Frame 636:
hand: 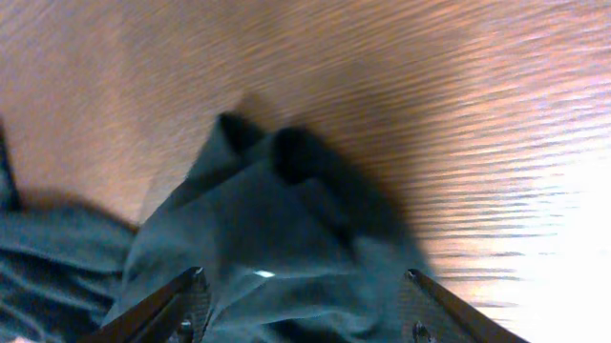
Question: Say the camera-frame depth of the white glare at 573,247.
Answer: 0.090 meters

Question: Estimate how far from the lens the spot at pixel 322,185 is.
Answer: 0.116 meters

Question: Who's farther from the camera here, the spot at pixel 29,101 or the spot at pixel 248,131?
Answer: The spot at pixel 29,101

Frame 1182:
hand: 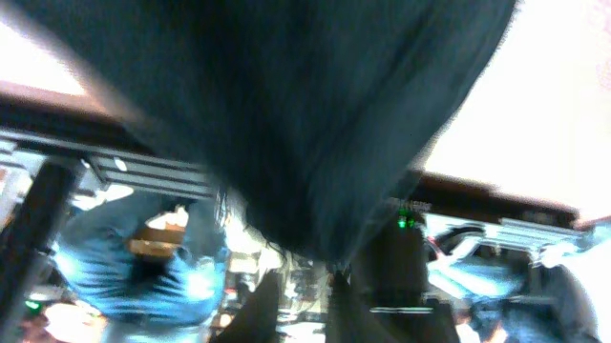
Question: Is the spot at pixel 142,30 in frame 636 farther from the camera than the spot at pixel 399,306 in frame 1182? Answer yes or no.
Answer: No

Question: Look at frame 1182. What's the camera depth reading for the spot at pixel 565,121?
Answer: 0.183 meters

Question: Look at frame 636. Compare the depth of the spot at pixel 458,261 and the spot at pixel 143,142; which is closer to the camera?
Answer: The spot at pixel 458,261

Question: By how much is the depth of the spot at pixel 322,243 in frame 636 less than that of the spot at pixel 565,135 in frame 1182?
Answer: 0.079 meters

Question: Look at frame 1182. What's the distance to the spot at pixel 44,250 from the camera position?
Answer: 0.199 meters

